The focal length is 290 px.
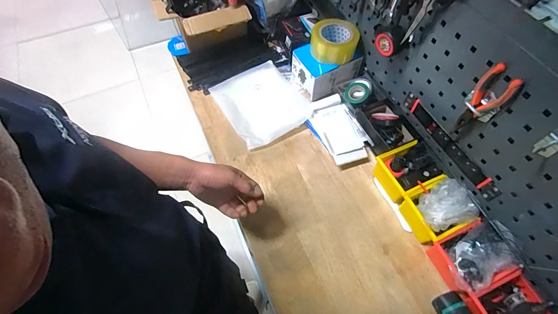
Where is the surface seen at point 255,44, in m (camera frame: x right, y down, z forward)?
(-0.076, -0.360, 0.920)

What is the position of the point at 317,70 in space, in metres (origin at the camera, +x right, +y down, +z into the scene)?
(0.100, -0.227, 0.750)

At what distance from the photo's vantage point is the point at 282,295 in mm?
577

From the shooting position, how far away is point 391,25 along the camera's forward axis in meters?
0.612

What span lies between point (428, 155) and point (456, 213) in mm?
151

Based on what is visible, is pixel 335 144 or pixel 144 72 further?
pixel 144 72

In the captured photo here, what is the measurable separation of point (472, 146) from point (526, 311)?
30.3cm

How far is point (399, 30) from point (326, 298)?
0.566m

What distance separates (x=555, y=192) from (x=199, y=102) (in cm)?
77.7

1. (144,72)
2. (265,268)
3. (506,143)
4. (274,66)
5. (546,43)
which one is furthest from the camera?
(144,72)

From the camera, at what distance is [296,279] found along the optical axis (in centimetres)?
58.9

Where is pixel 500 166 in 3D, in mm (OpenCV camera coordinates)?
(401, 17, 518)

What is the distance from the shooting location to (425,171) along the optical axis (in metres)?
0.654

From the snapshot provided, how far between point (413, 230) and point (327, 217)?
0.190 metres

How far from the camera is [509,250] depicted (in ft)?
1.706

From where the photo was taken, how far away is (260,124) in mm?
767

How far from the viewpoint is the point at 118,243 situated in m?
0.258

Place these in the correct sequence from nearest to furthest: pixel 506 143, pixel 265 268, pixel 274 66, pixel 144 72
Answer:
pixel 506 143, pixel 265 268, pixel 274 66, pixel 144 72

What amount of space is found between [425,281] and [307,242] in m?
0.250

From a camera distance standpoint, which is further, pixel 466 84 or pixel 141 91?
pixel 141 91

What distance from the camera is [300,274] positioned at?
1.949 feet

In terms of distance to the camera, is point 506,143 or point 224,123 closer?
point 506,143

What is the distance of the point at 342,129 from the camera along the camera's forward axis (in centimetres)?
73.0
